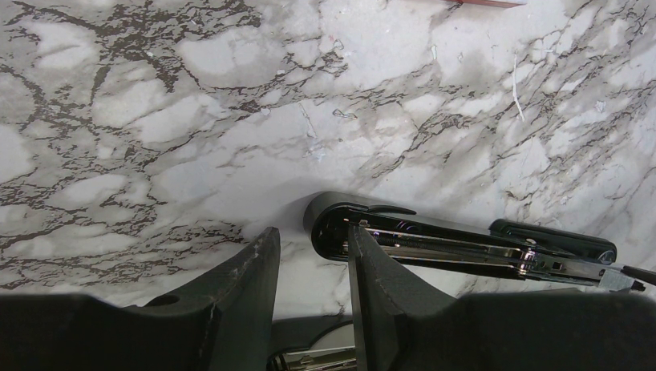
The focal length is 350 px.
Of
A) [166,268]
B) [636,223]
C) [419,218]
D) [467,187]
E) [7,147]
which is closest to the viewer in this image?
[7,147]

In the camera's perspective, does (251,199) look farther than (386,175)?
No

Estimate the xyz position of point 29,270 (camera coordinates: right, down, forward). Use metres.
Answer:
(-0.115, 0.033, 0.133)

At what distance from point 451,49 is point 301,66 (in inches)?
3.17

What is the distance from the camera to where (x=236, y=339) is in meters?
0.071

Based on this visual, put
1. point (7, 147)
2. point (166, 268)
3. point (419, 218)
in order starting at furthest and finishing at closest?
point (419, 218) > point (166, 268) > point (7, 147)

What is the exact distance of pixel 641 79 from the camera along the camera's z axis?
24.3 centimetres

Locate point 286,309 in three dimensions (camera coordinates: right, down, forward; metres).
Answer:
(-0.022, 0.066, 0.183)

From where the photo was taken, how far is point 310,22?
0.147 metres

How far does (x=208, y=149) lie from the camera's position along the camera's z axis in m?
0.145

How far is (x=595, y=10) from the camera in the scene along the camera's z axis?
0.207m

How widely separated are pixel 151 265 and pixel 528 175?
0.227 metres

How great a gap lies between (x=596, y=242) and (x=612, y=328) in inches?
10.65

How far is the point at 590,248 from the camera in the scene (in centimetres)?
24.1

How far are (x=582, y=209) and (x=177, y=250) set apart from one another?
0.931ft

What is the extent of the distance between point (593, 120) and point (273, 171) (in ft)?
0.736

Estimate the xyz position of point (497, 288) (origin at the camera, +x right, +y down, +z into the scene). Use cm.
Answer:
(12.4, 7.6, 25.0)

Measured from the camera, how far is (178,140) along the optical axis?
0.140 m

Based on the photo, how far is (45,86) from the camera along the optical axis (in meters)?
0.119

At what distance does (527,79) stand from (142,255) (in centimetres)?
22.3

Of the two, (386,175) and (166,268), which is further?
(386,175)

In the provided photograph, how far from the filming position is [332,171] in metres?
0.171

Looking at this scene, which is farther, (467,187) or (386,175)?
(467,187)
